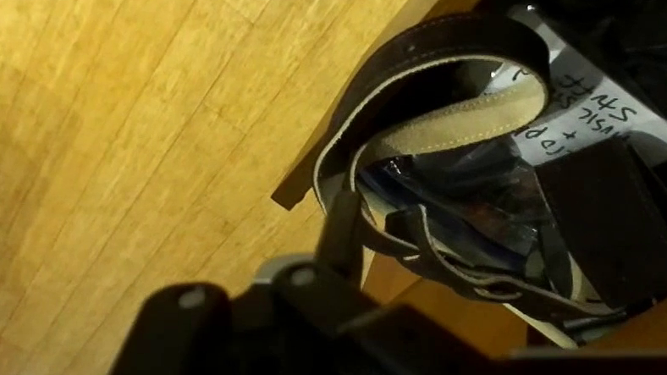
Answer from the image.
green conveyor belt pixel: green conveyor belt not visible
the belt @ (458,126) depth: 14.0 inches
